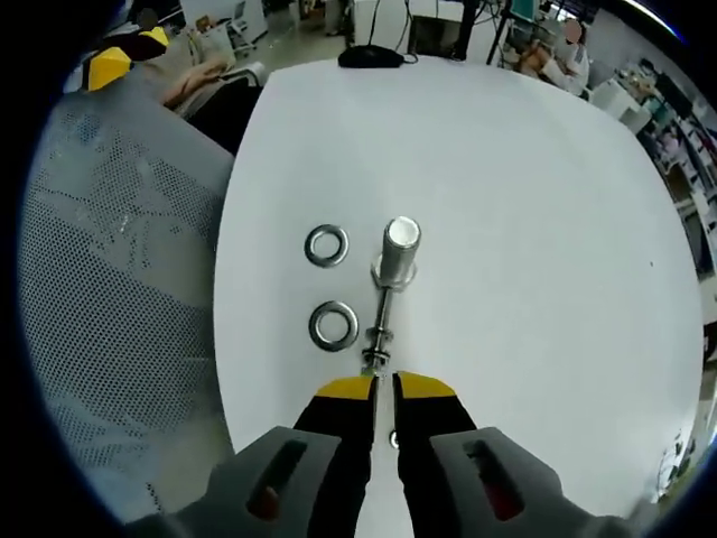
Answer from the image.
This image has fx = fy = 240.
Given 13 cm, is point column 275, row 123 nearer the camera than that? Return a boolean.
False
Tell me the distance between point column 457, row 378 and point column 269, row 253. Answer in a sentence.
The distance of point column 457, row 378 from point column 269, row 253 is about 18.1 cm.
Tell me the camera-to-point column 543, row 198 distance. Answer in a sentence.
Looking through the camera, point column 543, row 198 is about 21.3 cm away.
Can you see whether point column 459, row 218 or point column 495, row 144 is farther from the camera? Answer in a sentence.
Ranking point column 459, row 218 and point column 495, row 144 by depth, the farther comes out as point column 495, row 144.
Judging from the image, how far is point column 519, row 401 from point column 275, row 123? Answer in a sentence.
The 3D distance between point column 519, row 401 and point column 275, row 123 comes to 40.1 cm.
